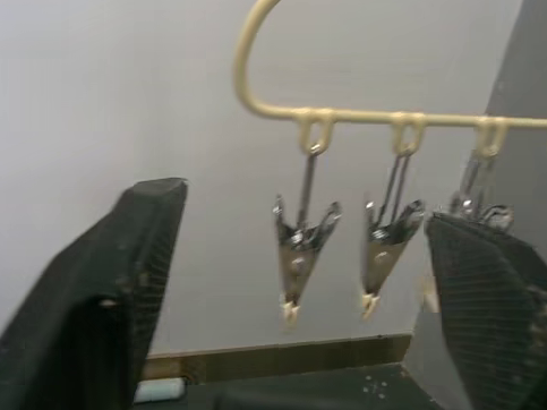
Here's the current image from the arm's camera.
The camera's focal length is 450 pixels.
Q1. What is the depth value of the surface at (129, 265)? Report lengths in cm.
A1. 6.8

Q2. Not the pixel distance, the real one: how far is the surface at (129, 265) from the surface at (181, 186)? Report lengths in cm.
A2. 3.4

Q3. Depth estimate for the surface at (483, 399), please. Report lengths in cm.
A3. 8.0

